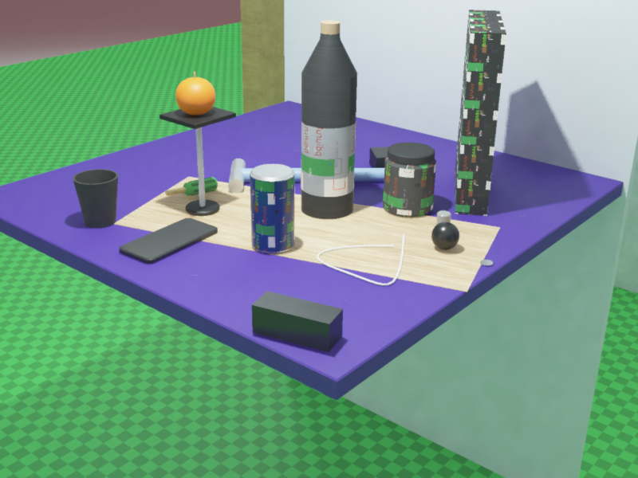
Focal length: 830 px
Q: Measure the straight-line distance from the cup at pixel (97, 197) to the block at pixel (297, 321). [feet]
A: 1.5
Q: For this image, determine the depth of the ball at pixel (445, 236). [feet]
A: 4.0
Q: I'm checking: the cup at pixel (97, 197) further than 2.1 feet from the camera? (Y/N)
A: Y
